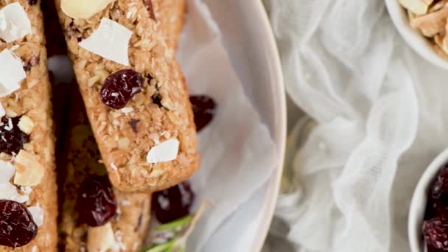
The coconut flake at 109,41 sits 28.7 cm from the camera.
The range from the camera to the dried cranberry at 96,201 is 30.9 cm.
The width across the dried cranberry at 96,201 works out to 1.1 cm.
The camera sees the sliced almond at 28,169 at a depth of 28.9 cm.
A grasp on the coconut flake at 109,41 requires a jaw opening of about 1.0 cm.
